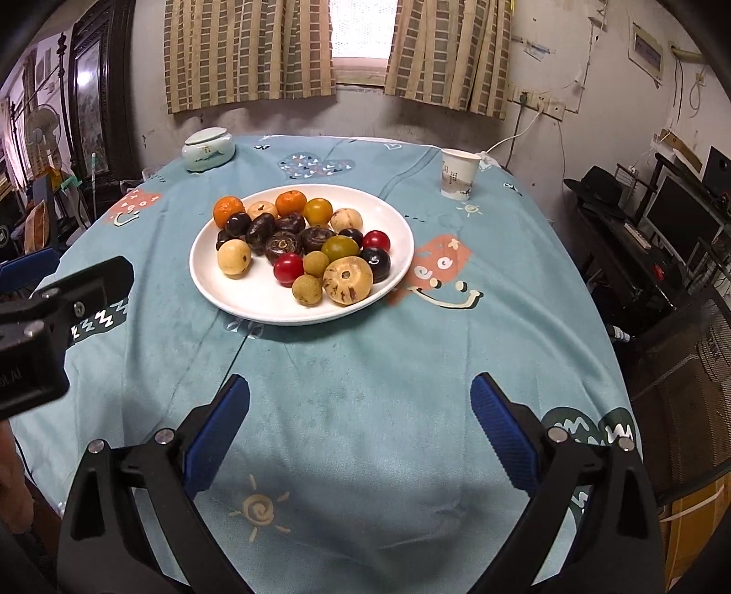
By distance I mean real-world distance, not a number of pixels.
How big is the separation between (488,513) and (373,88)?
1.265 meters

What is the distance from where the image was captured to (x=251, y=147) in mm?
595

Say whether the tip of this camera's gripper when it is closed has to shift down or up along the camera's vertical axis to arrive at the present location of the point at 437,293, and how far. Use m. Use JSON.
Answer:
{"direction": "up", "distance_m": 0.042}

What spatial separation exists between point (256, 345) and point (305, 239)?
0.133 metres

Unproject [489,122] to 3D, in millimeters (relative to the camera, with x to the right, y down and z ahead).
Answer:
(530, -731, 912)

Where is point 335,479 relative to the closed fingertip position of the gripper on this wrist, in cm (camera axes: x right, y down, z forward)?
(-1.9, 8.8, 3.5)

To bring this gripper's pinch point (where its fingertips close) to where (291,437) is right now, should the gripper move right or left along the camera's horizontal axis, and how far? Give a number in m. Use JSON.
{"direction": "left", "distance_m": 0.053}

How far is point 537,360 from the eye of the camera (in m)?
0.228

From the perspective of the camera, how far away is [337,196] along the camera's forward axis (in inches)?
15.13

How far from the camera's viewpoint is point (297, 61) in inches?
30.11

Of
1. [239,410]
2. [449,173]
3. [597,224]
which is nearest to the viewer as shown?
[239,410]

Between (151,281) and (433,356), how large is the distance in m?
0.336

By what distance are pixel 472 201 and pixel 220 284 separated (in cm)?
41.0

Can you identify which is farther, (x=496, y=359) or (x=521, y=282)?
(x=521, y=282)

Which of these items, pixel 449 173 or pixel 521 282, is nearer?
pixel 521 282

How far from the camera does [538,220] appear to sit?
0.411m

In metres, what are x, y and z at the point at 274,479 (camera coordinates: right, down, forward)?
(-0.061, 0.126, 0.160)

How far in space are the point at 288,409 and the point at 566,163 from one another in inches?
55.82

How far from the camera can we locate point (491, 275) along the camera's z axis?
29.0 centimetres

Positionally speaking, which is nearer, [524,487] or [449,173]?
[524,487]

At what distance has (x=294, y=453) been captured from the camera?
176 mm

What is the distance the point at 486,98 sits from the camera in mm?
753

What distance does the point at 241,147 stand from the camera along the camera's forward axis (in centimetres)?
59.5

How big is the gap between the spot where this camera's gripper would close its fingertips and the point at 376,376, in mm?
97

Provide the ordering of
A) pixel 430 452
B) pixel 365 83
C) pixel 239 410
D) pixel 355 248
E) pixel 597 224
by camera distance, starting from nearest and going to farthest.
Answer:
pixel 239 410 < pixel 430 452 < pixel 355 248 < pixel 597 224 < pixel 365 83

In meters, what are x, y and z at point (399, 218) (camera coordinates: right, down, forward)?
(0.046, -0.099, 0.334)

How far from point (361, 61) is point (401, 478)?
50.20 inches
